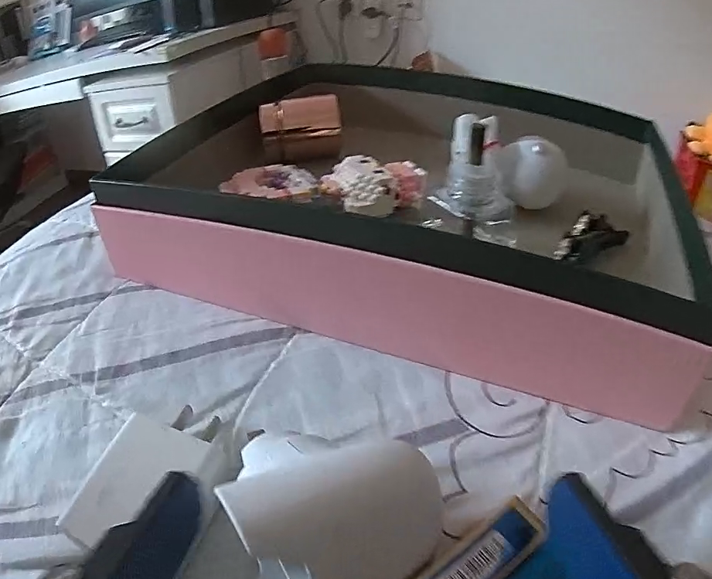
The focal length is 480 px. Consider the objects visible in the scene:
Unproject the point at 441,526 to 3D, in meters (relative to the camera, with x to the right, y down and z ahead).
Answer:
(0.021, 0.059, 0.108)

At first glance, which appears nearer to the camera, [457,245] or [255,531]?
[255,531]

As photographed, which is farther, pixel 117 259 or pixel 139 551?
pixel 117 259

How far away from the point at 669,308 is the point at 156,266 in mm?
214

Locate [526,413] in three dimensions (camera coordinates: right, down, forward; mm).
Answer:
(62, 44, 162)

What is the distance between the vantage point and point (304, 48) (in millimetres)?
1264

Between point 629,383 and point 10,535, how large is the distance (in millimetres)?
229

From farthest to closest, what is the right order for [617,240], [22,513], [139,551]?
[617,240]
[22,513]
[139,551]

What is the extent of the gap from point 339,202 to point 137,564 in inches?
7.94

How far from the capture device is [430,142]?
1.140 ft

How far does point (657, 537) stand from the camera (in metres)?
0.116

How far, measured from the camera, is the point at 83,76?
3.156ft

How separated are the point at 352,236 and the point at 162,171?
0.145m

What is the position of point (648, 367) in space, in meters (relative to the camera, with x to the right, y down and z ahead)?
(0.099, 0.024, 0.138)

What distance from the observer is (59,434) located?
15.6cm

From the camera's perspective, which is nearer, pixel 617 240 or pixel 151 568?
pixel 151 568

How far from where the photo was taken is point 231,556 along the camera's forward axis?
123 millimetres

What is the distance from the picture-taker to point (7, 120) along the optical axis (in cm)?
161.9

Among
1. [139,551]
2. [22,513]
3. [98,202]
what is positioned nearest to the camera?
[139,551]

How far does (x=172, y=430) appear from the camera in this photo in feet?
0.454

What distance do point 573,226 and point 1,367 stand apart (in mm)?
316

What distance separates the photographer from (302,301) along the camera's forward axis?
0.189 m

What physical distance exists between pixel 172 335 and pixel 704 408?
9.08 inches
